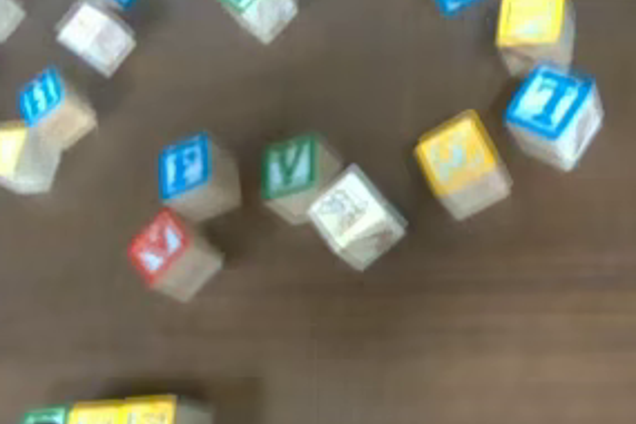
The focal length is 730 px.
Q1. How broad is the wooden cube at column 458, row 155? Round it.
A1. approximately 3 cm

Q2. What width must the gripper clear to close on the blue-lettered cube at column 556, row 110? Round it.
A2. approximately 4 cm

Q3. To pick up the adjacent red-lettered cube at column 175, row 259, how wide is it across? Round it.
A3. approximately 4 cm

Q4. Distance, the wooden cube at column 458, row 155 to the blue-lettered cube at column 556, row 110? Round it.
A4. approximately 5 cm

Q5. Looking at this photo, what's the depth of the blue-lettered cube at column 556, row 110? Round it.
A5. approximately 33 cm

